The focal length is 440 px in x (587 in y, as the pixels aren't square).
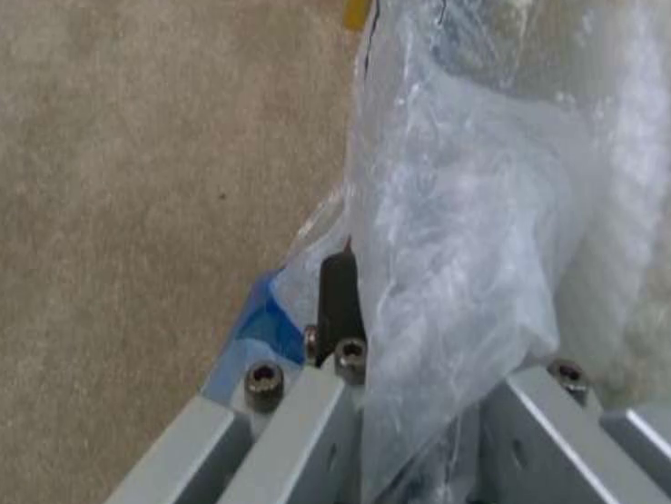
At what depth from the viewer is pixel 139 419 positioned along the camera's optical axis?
0.36 m

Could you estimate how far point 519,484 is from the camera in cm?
8.7

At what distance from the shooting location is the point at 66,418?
0.35 m

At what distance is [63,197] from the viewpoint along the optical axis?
41.6 cm

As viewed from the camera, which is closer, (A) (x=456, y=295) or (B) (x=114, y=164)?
(A) (x=456, y=295)

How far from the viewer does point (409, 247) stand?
101 mm

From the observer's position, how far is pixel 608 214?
0.419 ft

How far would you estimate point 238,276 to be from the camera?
0.42 m

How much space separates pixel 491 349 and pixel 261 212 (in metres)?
0.38

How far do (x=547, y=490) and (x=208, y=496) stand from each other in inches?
2.33

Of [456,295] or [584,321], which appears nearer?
[456,295]

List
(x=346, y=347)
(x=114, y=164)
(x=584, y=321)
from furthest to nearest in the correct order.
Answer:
(x=114, y=164)
(x=584, y=321)
(x=346, y=347)

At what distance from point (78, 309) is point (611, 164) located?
15.52 inches

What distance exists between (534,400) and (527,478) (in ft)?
0.04

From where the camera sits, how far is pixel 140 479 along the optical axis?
0.231 ft

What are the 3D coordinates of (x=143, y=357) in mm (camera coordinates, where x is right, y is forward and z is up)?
(-161, 375, -66)

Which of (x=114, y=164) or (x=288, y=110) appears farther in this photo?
(x=288, y=110)

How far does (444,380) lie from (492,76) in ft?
0.21

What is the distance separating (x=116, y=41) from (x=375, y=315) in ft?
1.69

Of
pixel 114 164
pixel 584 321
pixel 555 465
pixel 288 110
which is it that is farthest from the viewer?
pixel 288 110

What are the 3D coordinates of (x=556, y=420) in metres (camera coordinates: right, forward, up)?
(0.039, 0.078, -0.022)

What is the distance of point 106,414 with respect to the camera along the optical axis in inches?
13.88

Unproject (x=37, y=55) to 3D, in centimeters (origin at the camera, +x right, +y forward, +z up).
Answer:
(-31.7, 47.4, 15.7)
